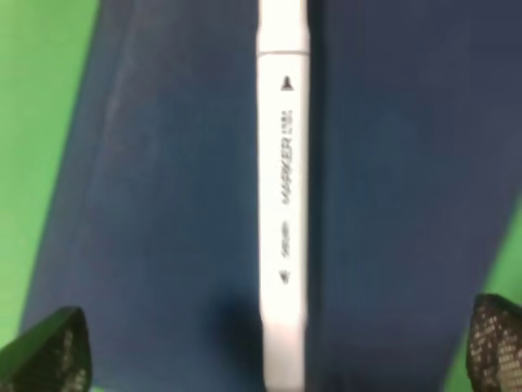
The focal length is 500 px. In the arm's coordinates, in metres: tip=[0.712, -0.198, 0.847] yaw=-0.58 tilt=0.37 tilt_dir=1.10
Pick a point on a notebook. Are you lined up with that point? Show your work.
Notebook: pixel (400, 179)
Spot straight below the gripper: (271, 282)
Offset right in the picture ~ 0.047 m
Offset up in the picture ~ 0.034 m
Picture right, in the arm's axes = (cos(yaw), sin(yaw)) = (cos(-0.58), sin(-0.58)) = (0.836, -0.548)
Picture up, in the arm's axes = (-sin(yaw), cos(yaw)) = (0.548, 0.836)
Move = offset right * picture right + offset up * picture up = 0.047 * (0.836, -0.548) + 0.034 * (0.548, 0.836) = (0.058, 0.003) m
Goal = tip + move = (0.712, -0.198) + (0.058, 0.003) = (0.770, -0.195) m
Distance to move = sqrt(0.058**2 + 0.003**2) = 0.058 m
Lined up (within 0.02 m)? 0.058 >= 0.02, so no
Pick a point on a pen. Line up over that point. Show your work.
Pen: pixel (284, 189)
Spot straight below the gripper: (271, 282)
Offset right in the picture ~ 0.004 m
Offset up in the picture ~ 0.031 m
Picture right, in the arm's axes = (cos(yaw), sin(yaw)) = (cos(-0.58), sin(-0.58)) = (0.836, -0.548)
Picture up, in the arm's axes = (-sin(yaw), cos(yaw)) = (0.548, 0.836)
Move = offset right * picture right + offset up * picture up = 0.004 * (0.836, -0.548) + 0.031 * (0.548, 0.836) = (0.020, 0.024) m
Goal = tip + move = (0.712, -0.198) + (0.020, 0.024) = (0.732, -0.174) m
Distance to move = sqrt(0.020**2 + 0.024**2) = 0.031 m
Lined up before the move (within 0.02 m)? 0.031 >= 0.02, so no
